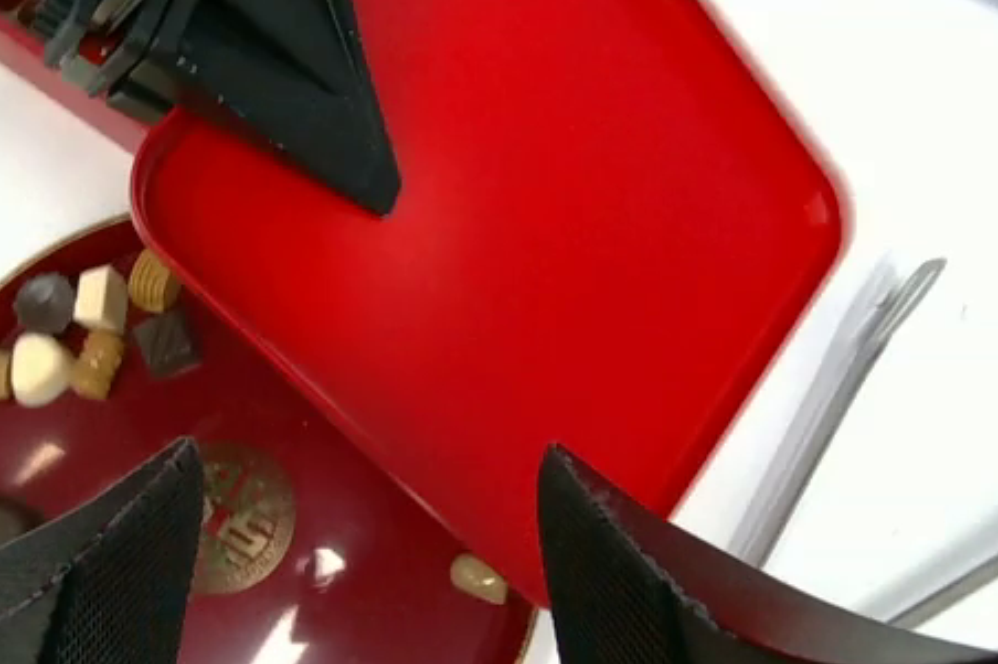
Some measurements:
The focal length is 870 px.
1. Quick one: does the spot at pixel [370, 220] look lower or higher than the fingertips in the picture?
In the picture, the spot at pixel [370, 220] appears higher than the fingertips.
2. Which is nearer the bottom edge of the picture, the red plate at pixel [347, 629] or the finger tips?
The red plate at pixel [347, 629] is nearer the bottom of the picture than the finger tips.
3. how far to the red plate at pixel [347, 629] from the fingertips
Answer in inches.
Roughly 10.6 inches.
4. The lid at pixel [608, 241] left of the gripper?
No
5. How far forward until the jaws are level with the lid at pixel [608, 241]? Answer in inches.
About 5.2 inches along the axis.
